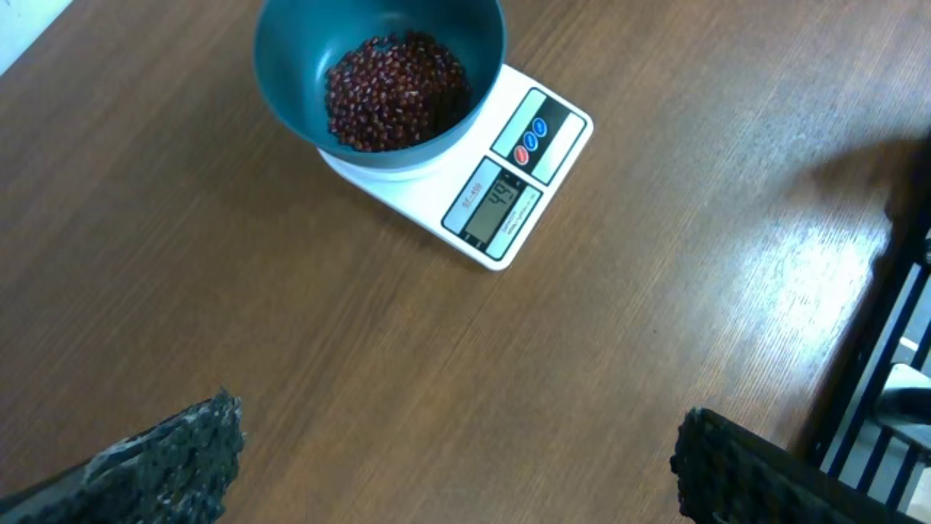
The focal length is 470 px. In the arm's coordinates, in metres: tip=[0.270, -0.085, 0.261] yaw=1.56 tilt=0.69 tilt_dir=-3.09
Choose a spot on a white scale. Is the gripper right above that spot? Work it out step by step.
White scale: pixel (476, 194)
Spot straight below the gripper: (483, 389)
Gap right in the picture: about -0.006 m
Gap up in the picture: about 0.150 m
Picture right, in the arm's axes = (cos(yaw), sin(yaw)) = (cos(1.56), sin(1.56)) = (0.011, 1.000)
Picture up, in the arm's axes = (-sin(yaw), cos(yaw)) = (-1.000, 0.011)
Move = gap right * picture right + gap up * picture up = -0.006 * (0.011, 1.000) + 0.150 * (-1.000, 0.011) = (-0.150, -0.004) m
Target = tip + move = (0.270, -0.085) + (-0.150, -0.004) = (0.120, -0.089) m
Length of the move = sqrt((-0.150)^2 + (-0.004)^2) = 0.150 m
Lined up (within 0.02 m)? 0.150 >= 0.02, so no
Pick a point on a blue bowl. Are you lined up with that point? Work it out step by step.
Blue bowl: pixel (312, 29)
Spot straight below the gripper: (483, 389)
Gap right in the picture: about -0.128 m
Gap up in the picture: about 0.264 m
Picture right, in the arm's axes = (cos(yaw), sin(yaw)) = (cos(1.56), sin(1.56)) = (0.011, 1.000)
Picture up, in the arm's axes = (-sin(yaw), cos(yaw)) = (-1.000, 0.011)
Move = gap right * picture right + gap up * picture up = -0.128 * (0.011, 1.000) + 0.264 * (-1.000, 0.011) = (-0.265, -0.125) m
Target = tip + move = (0.270, -0.085) + (-0.265, -0.125) = (0.005, -0.210) m
Length of the move = sqrt((-0.265)^2 + (-0.125)^2) = 0.293 m
Lined up (within 0.02 m)? 0.293 >= 0.02, so no
